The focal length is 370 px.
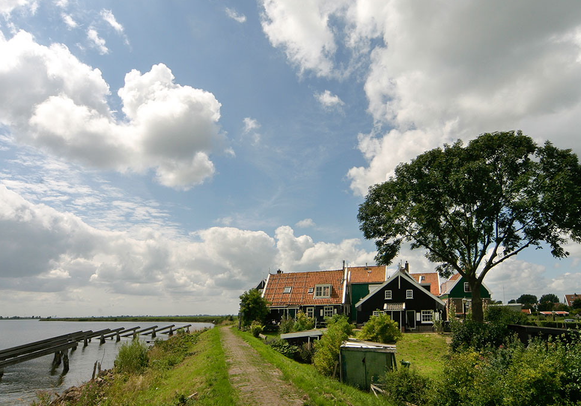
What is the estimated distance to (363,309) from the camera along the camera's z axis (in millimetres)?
45096

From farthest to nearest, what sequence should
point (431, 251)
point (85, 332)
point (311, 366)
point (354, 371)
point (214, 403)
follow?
point (85, 332), point (431, 251), point (311, 366), point (354, 371), point (214, 403)

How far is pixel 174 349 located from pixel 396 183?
27.3 m

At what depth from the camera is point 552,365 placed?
12533mm

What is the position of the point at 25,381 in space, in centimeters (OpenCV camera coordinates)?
(-2001, 1343, 2775)

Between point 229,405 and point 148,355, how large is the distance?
22448 millimetres

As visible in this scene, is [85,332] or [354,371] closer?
[354,371]

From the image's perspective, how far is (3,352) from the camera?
34.9 metres

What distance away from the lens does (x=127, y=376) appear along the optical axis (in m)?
22.9

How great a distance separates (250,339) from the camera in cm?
3530

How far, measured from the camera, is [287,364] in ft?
71.0

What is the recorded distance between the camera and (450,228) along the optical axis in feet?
101

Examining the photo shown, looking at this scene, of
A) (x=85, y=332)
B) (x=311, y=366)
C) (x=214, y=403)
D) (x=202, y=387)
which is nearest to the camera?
(x=214, y=403)

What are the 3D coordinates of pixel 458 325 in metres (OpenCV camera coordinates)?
(12.14, 8.81, 27.32)

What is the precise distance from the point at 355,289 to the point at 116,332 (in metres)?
46.0

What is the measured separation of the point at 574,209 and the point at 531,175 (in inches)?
134

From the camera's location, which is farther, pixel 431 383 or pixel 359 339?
pixel 359 339

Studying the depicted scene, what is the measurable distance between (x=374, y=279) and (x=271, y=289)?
54.1 ft

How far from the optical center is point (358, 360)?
19.7m

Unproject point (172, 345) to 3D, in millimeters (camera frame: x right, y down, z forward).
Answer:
(-13111, 15835, 41238)

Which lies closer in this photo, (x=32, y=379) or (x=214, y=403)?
(x=214, y=403)

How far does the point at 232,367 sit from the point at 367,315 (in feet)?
92.7

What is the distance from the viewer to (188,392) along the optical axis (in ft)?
49.9
